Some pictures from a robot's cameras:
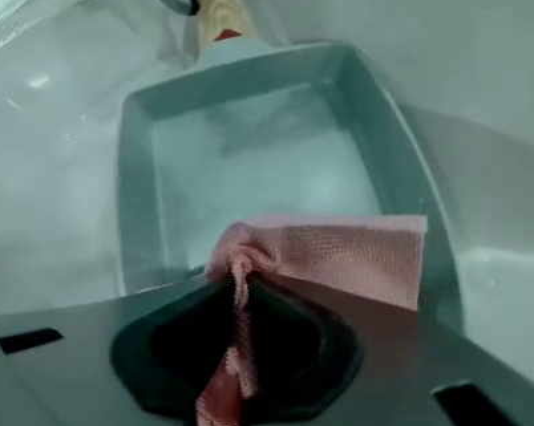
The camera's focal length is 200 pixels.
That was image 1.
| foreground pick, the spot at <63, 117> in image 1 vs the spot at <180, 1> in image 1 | spot at <180, 1> in image 1 |
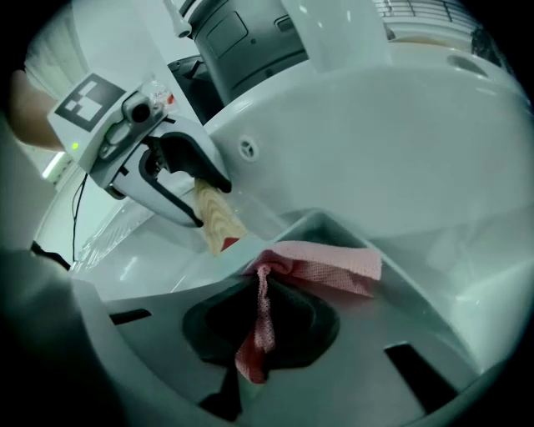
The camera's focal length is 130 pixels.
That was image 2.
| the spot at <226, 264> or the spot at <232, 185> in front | spot at <226, 264> |
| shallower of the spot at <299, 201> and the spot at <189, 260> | spot at <299, 201> |
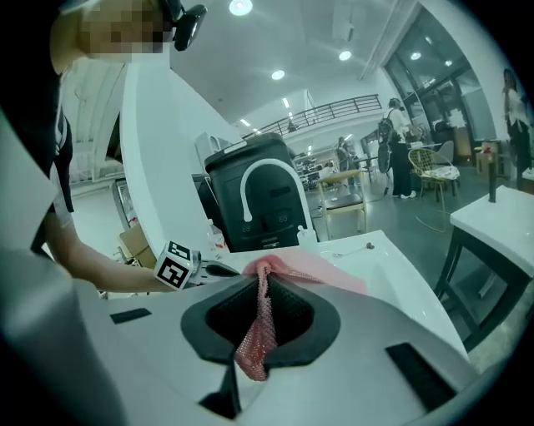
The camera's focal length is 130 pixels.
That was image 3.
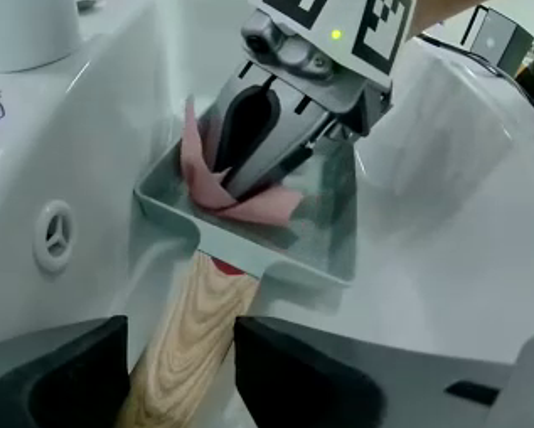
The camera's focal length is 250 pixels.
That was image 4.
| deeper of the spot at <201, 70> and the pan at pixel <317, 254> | spot at <201, 70> |
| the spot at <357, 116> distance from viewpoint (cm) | 17.2 |
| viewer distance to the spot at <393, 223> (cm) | 28.0 |
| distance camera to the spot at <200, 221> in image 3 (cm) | 58.6 |
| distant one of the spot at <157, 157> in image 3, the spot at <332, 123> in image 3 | spot at <332, 123> in image 3 |
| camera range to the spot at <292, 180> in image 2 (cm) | 10.3 |
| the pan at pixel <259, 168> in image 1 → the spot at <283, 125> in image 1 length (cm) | 3.7 |
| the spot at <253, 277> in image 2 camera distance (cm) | 10.0 |
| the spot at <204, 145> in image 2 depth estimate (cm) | 12.0 |
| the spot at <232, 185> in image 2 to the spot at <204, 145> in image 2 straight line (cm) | 6.2 |
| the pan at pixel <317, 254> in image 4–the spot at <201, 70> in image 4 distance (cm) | 24.4 |
